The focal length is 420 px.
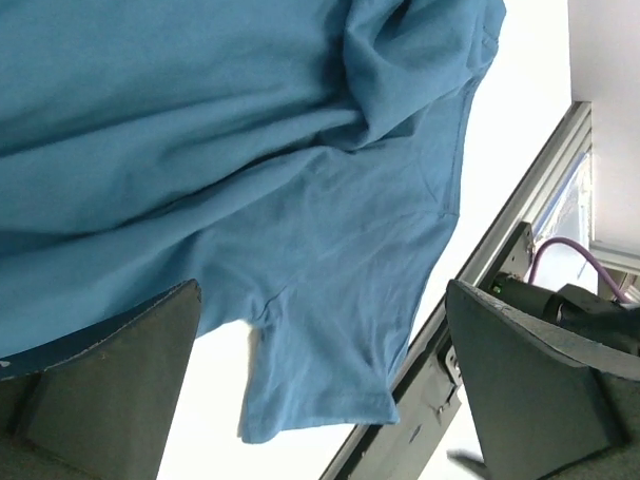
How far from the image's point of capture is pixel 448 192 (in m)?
0.366

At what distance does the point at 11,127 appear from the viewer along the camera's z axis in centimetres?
14.4

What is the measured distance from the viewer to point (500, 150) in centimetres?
42.2

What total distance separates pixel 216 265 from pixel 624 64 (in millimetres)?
551

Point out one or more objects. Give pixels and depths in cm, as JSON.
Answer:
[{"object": "t-shirt", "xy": [250, 140], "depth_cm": 20.7}]

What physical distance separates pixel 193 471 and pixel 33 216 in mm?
173

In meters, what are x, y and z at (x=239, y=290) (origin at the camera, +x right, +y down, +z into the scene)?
(-0.043, 0.027, 0.223)

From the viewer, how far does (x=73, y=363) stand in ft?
0.253

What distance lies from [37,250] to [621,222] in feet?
2.608

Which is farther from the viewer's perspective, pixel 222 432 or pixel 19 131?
pixel 222 432

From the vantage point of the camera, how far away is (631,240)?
686 mm

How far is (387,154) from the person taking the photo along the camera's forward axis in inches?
11.54

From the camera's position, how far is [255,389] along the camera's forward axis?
0.838 ft

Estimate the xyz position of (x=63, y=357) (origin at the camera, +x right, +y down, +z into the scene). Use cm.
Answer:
(-5.0, 2.3, 8.0)

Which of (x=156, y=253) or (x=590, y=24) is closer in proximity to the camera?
(x=156, y=253)

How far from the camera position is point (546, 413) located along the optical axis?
0.265ft

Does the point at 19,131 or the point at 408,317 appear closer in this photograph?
the point at 19,131

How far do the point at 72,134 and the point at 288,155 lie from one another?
103 millimetres
